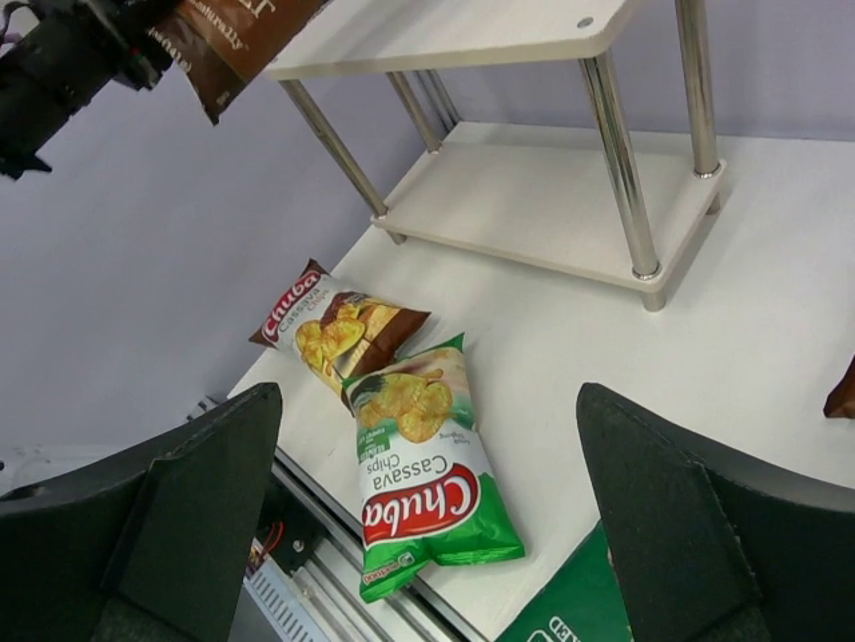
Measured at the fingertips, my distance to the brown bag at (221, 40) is 40.5 cm.
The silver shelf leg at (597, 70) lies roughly 35.1 cm from the fingertips.
